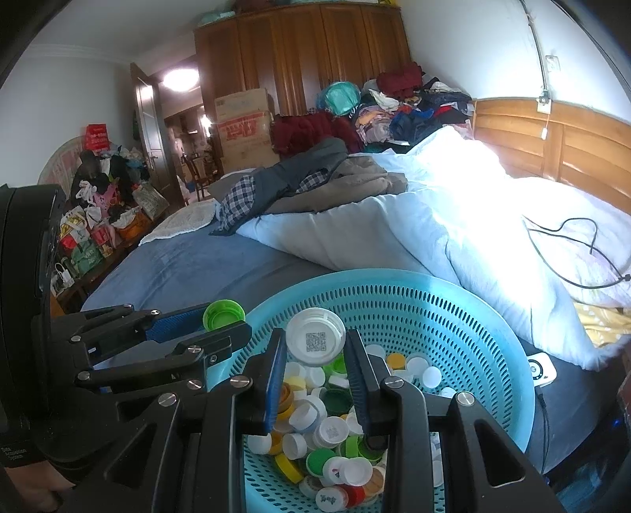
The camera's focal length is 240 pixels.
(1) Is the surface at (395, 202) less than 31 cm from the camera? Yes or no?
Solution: No.
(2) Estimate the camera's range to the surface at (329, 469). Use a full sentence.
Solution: Measured from the camera, the surface at (329, 469) is 17.1 cm away.
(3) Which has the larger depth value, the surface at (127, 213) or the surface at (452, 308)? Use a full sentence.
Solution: Out of the surface at (127, 213) and the surface at (452, 308), the one further from the camera is the surface at (127, 213).
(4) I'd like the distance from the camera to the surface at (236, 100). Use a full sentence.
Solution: From where the picture was taken, the surface at (236, 100) is about 142.1 cm away.
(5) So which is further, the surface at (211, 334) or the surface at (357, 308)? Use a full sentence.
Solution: In this photo, of the surface at (211, 334) and the surface at (357, 308), the more distant one is the surface at (357, 308).
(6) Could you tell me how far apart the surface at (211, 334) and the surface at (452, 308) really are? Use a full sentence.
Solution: The direct distance between the surface at (211, 334) and the surface at (452, 308) works out to 29.9 cm.
